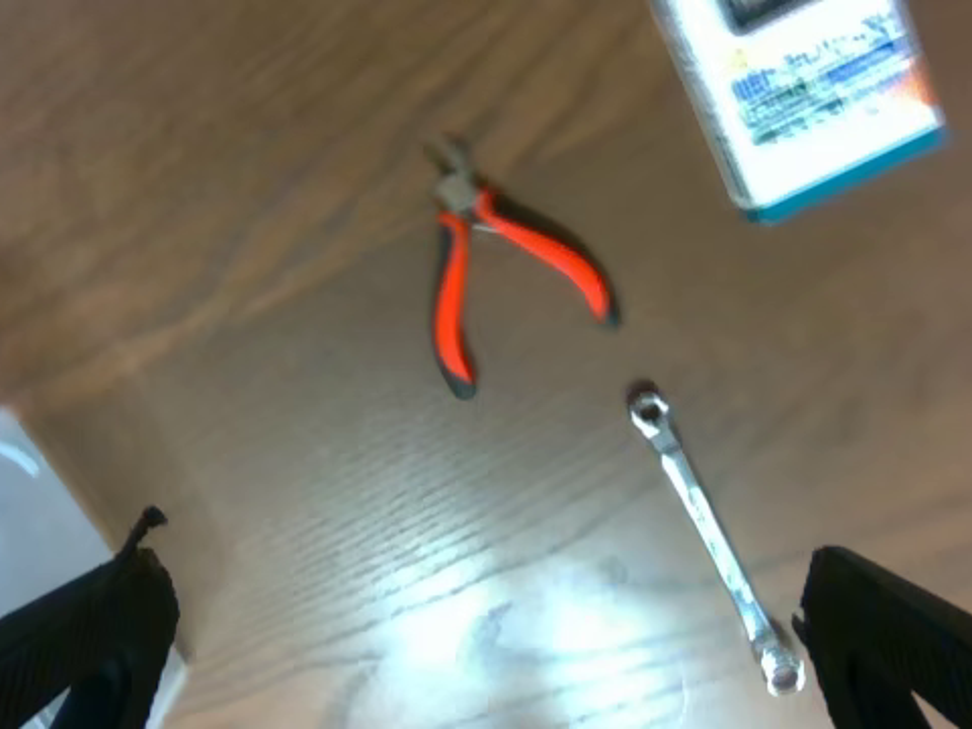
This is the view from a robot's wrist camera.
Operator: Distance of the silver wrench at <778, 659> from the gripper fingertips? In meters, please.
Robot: 0.291m
